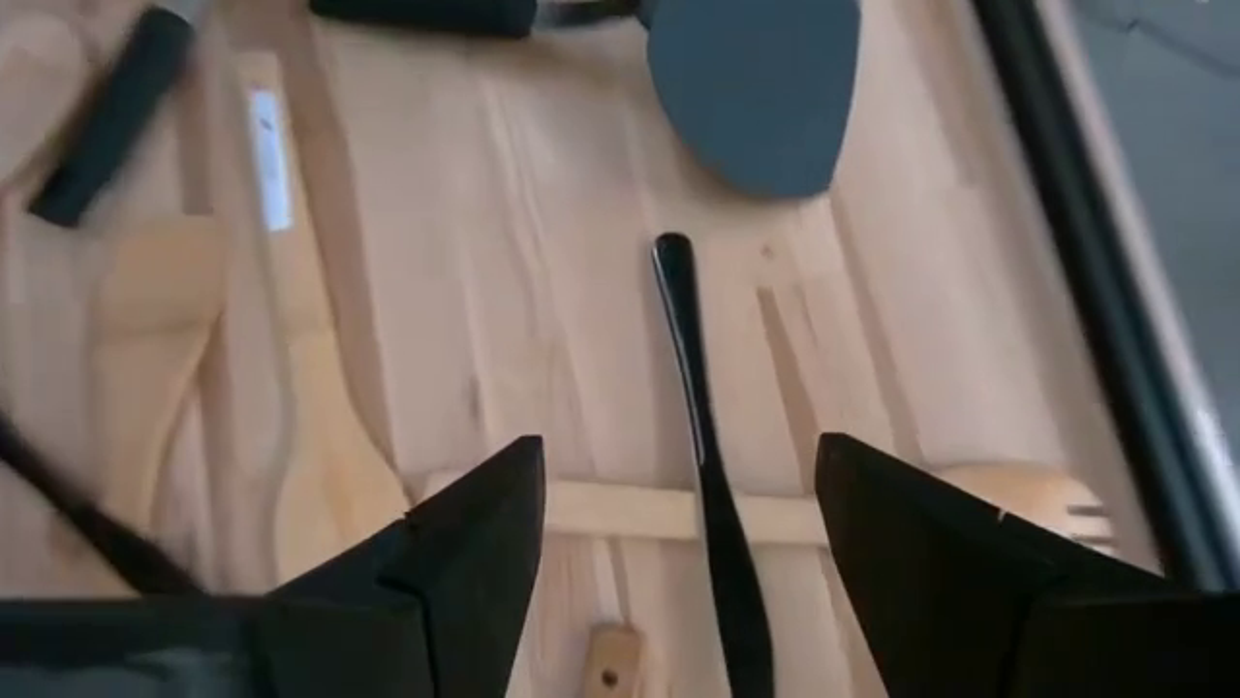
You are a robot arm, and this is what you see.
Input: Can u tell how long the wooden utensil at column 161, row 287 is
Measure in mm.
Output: 123 mm
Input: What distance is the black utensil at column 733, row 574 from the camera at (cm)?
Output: 27.1 cm
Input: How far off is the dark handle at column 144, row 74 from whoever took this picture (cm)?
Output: 31.0 cm
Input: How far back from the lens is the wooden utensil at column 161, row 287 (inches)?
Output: 11.8 in
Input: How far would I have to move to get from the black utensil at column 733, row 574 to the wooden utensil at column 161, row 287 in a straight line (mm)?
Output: 301 mm
